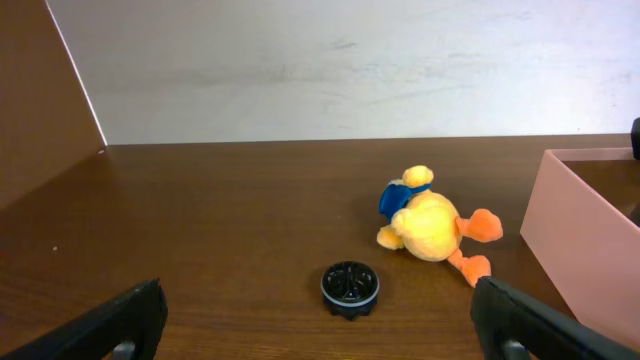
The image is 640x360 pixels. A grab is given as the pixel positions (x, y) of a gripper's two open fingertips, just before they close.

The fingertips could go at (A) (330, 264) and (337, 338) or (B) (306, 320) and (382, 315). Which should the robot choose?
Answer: A

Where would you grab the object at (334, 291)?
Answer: [[311, 295], [389, 294]]

